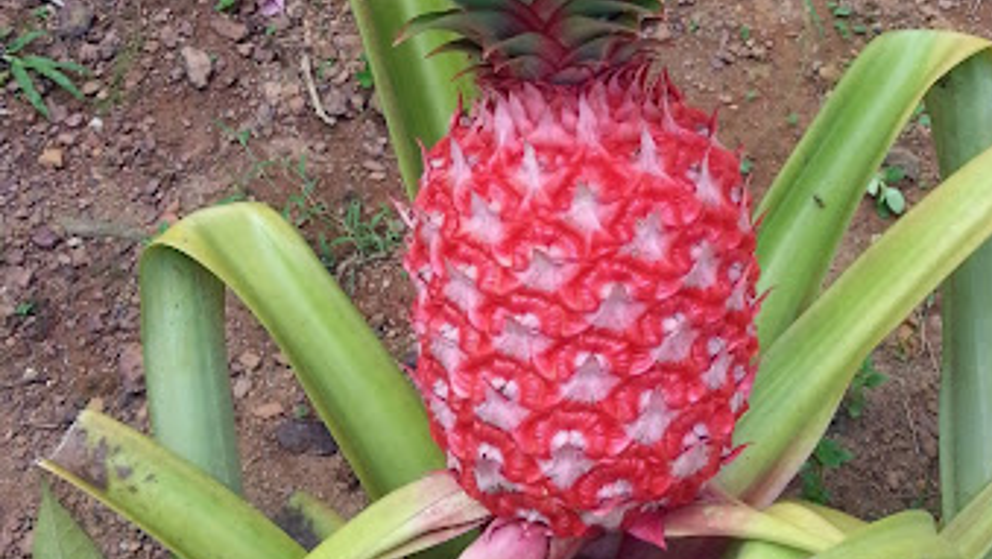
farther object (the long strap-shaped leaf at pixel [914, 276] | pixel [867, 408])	pixel [867, 408]
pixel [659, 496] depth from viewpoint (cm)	63
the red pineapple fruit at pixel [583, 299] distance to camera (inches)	24
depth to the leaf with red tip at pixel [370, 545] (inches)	25
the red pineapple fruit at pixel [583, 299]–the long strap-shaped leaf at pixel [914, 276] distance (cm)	14
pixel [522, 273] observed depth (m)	0.60
